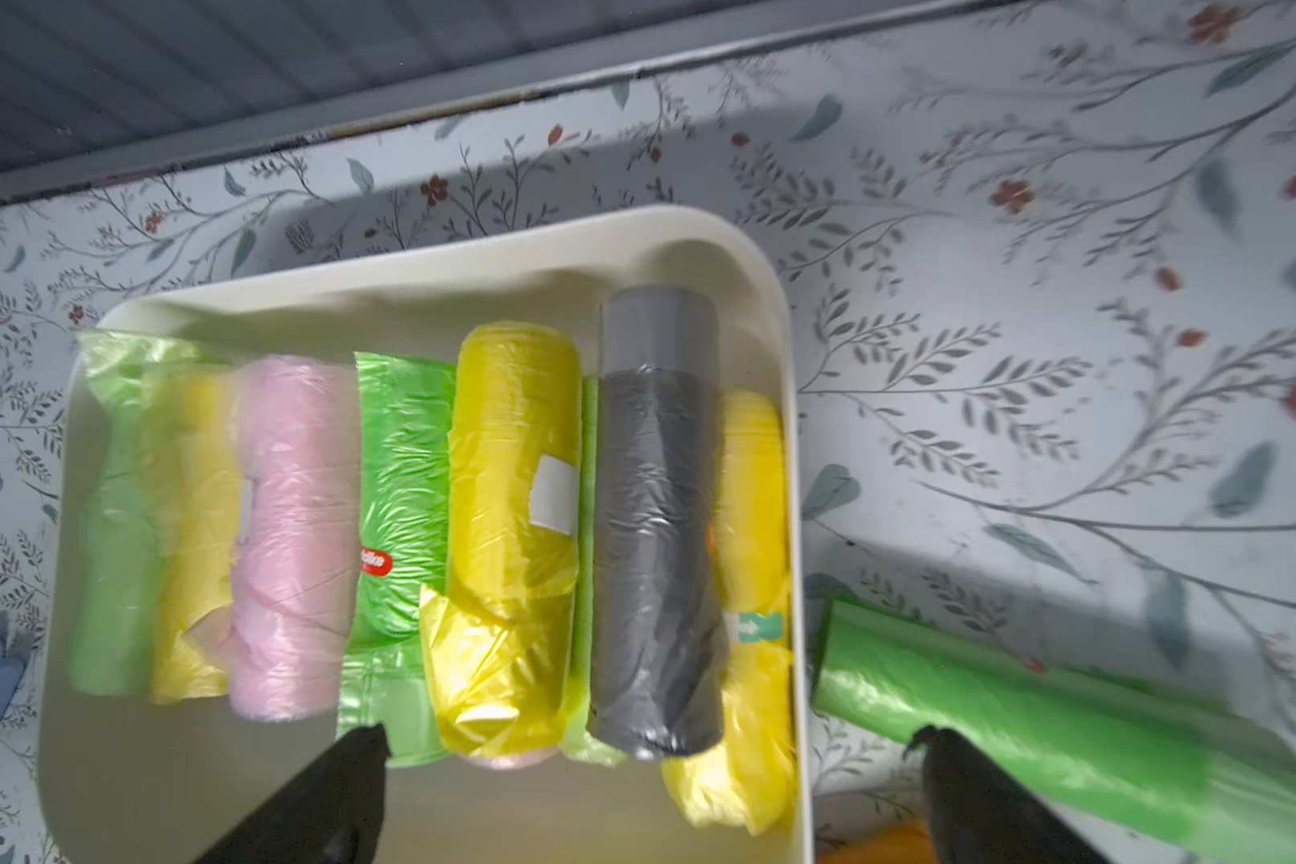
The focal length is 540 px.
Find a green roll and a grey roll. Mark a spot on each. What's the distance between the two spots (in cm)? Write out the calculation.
Green roll: at (1063, 748), depth ≈ 18.4 cm
Grey roll: at (658, 564), depth ≈ 17.4 cm
Gap in the image plane ≈ 15.1 cm
Depth gap = 18.4 - 17.4 = 1.0 cm
Straight-line distance = √(gap in the image plane² + depth gap²) = √(15.1² + 1.0²) = 15.1 cm
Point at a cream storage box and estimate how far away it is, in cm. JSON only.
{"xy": [444, 267], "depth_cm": 23.3}
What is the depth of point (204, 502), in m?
0.23
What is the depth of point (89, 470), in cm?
27.3
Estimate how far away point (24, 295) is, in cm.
42.5
